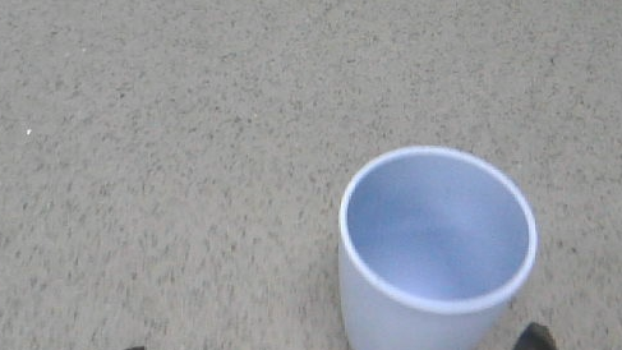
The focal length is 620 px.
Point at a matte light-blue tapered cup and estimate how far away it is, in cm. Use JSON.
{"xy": [438, 228], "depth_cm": 30.5}
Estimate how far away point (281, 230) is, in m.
0.371
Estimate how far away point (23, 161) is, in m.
0.387
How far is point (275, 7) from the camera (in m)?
0.495
